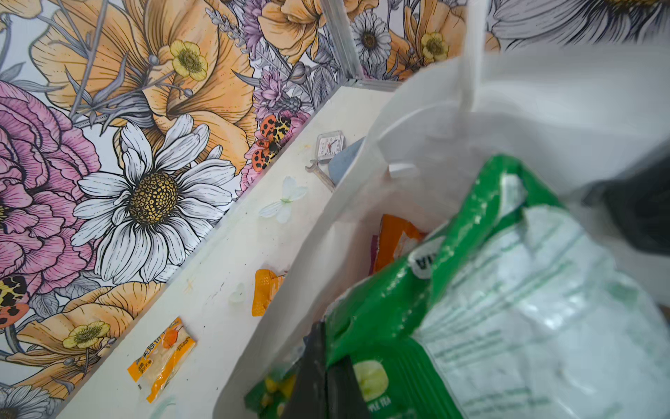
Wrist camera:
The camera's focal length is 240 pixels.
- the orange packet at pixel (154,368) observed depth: 38.3 cm
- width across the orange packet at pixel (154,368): 6.4 cm
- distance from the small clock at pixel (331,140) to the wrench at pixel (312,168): 6.8 cm
